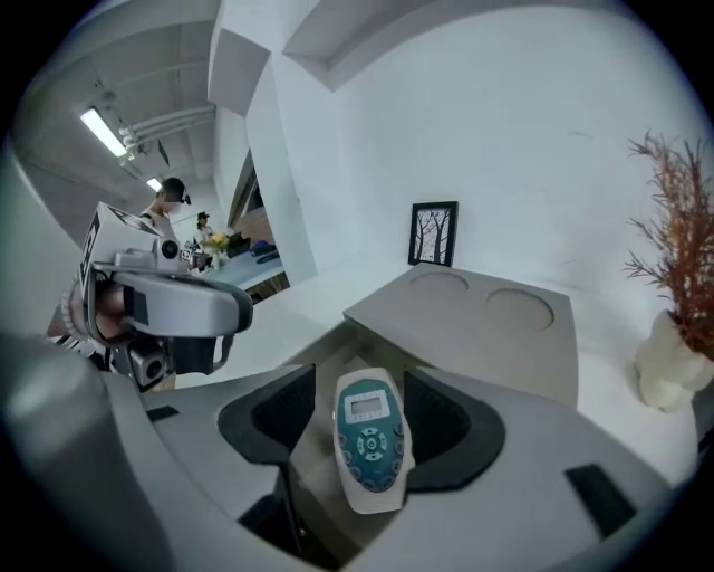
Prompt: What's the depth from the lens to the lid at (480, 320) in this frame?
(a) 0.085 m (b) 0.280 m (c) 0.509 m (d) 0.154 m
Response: (d)

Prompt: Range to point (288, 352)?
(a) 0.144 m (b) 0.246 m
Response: (b)

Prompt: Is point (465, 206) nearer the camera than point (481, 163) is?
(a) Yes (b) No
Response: (b)

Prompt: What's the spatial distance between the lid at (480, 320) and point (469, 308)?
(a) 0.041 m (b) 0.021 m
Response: (b)

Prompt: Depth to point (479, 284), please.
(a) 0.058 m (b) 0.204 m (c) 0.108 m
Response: (b)

